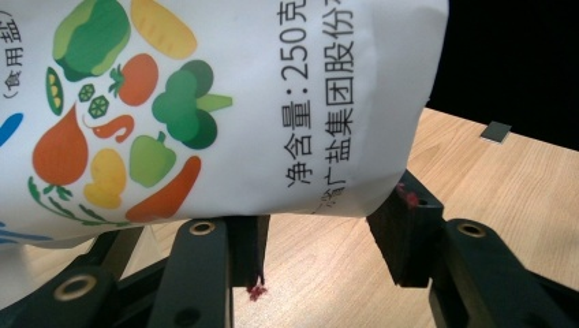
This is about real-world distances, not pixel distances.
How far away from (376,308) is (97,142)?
0.161 m

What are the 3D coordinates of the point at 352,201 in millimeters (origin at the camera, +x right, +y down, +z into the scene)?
(15, 8, 69)

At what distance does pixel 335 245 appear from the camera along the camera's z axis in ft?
0.662

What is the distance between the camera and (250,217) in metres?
0.070

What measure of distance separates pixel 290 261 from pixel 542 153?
0.922 ft

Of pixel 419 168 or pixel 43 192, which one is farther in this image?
pixel 419 168

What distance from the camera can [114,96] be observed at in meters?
0.059

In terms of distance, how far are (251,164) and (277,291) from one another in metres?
0.136

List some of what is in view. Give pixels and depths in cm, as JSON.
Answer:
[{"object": "printed bag", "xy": [205, 108], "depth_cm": 5.7}]

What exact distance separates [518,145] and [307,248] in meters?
0.259

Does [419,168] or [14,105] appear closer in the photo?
[14,105]

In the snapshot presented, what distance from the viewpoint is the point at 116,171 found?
2.45 inches

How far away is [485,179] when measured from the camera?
0.259 meters

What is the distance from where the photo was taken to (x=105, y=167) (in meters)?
0.062

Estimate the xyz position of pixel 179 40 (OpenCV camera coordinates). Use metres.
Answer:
(-0.021, -0.024, 0.056)

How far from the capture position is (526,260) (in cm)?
19.1

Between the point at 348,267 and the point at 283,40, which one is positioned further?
the point at 348,267

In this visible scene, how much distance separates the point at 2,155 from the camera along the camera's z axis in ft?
0.203
